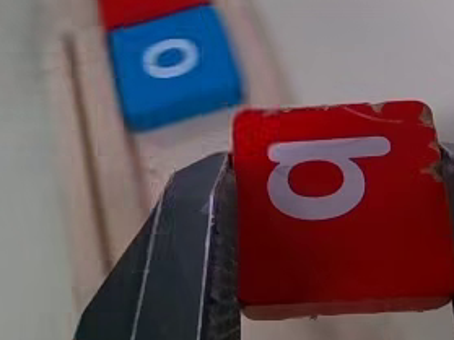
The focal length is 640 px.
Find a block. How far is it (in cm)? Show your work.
Pixel: (342, 212)
Opposite edges: (338, 106), (349, 311)
Apparent size = sqrt((349 - 338)^2 + (311 - 106)^2) = 205 px
Real size: about 3.2 cm
Distance = focal length * real size / apparent size = 640 * 3.2 / 205 = 10.0 cm
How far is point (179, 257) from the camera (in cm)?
7.0
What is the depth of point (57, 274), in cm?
15.0
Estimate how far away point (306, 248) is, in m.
0.09
